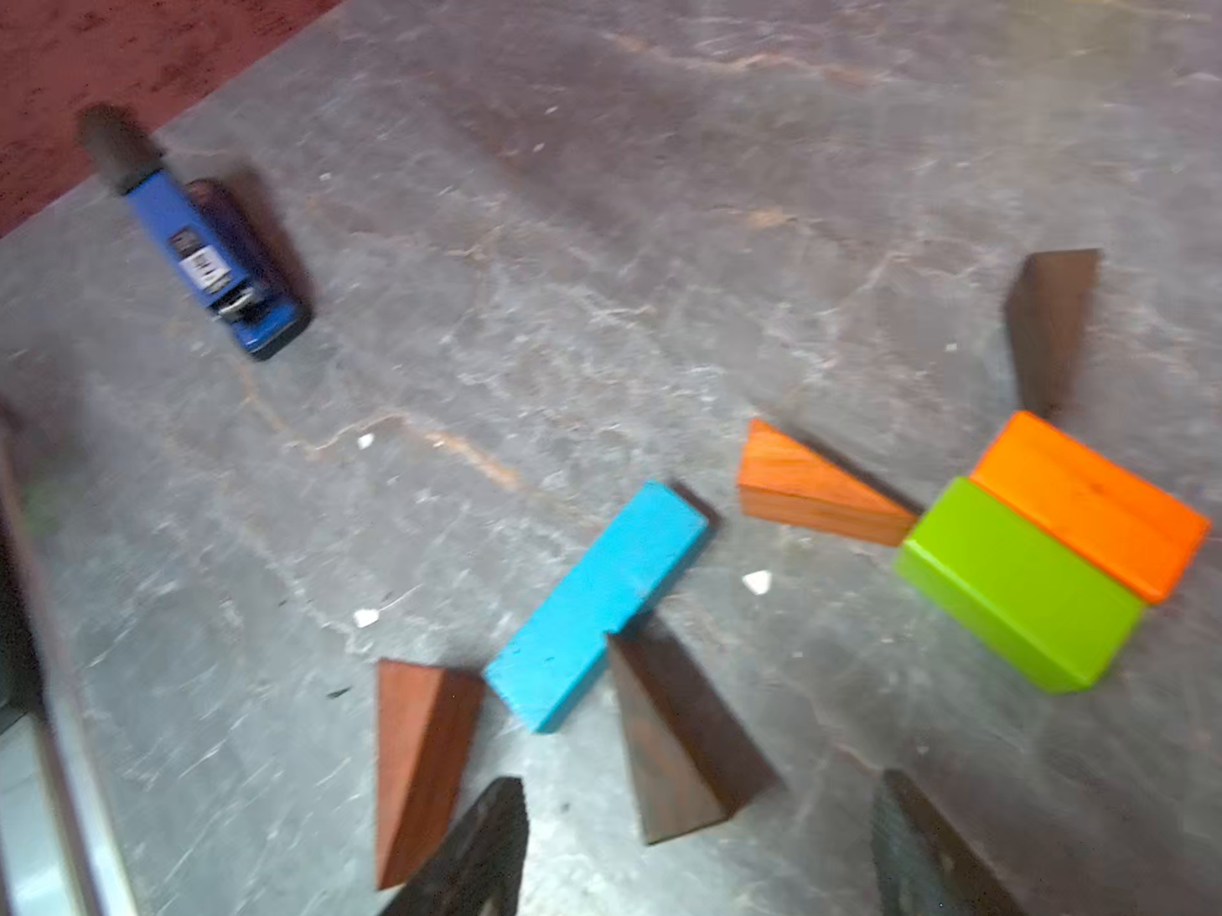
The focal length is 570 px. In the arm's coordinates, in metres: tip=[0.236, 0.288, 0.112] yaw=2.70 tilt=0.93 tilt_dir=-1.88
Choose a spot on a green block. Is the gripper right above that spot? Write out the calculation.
Green block: at (1028, 595)
Spot straight below the gripper: (750, 802)
Error right in the picture: about 0.086 m
Error up in the picture: about 0.052 m
Picture right, in the arm's axes = (cos(yaw), sin(yaw)) = (cos(2.70), sin(2.70)) = (-0.904, 0.427)
Picture up, in the arm's axes = (-sin(yaw), cos(yaw)) = (-0.427, -0.904)
Move = error right * picture right + error up * picture up = 0.086 * (-0.904, 0.427) + 0.052 * (-0.427, -0.904) = (-0.100, -0.010) m
Goal = tip + move = (0.236, 0.288) + (-0.100, -0.010) = (0.136, 0.278) m
Distance to move = sqrt((-0.100)^2 + (-0.010)^2) = 0.100 m
Lined up (within 0.02 m)? 0.100 >= 0.02, so no
